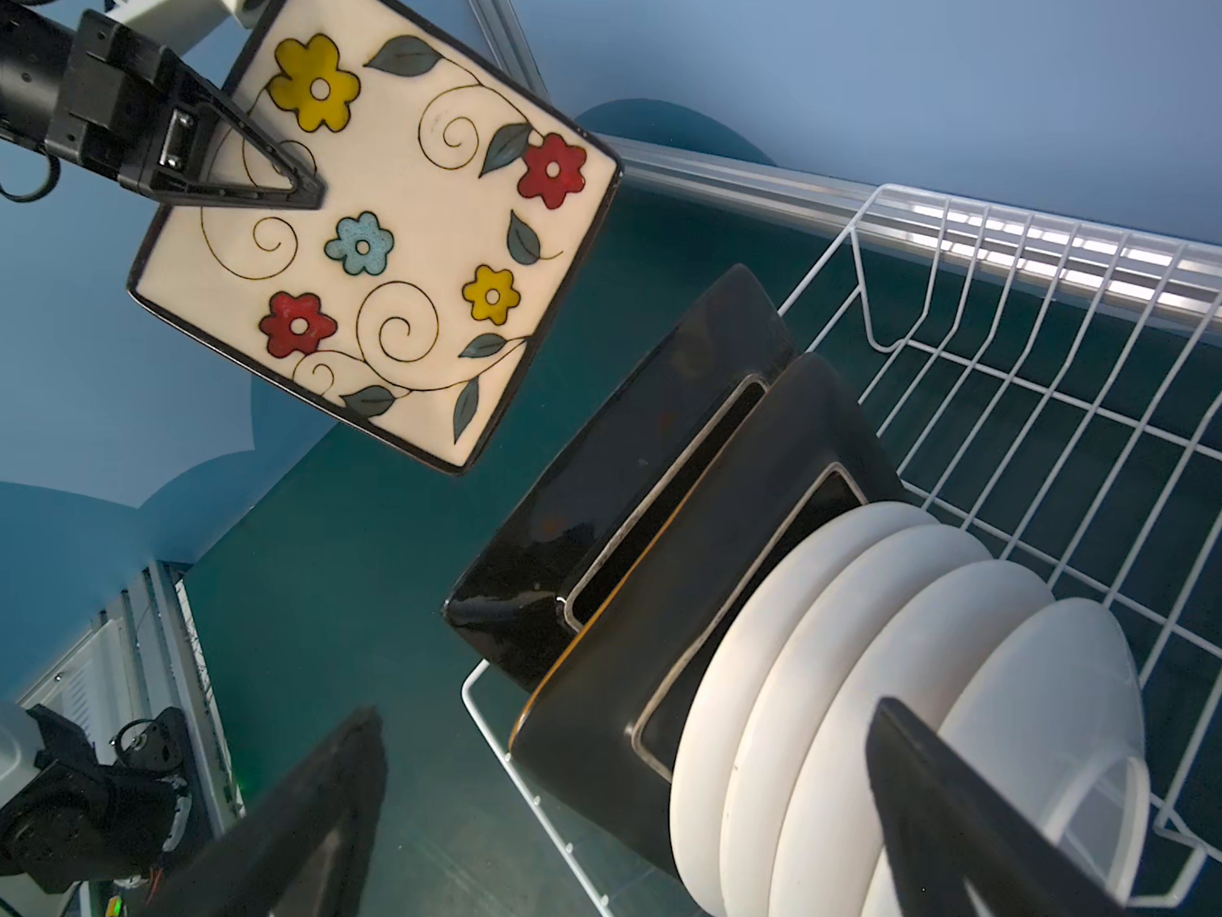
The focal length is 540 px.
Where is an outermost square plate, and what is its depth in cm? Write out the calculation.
Position in the image: (385, 300)
Edge pixels: (287, 390), (470, 51)
Span in pixels = sqrt((470 - 287)^2 + (390 - 51)^2) = 385 px
Real span: about 20.9 cm
Depth = focal length * real span / span in pixels = 540 * 20.9 / 385 = 29.3 cm
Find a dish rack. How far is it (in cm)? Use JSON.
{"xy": [1096, 458], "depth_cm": 35.8}
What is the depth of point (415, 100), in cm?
30.7
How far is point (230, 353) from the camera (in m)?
0.308
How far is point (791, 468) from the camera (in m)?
0.226
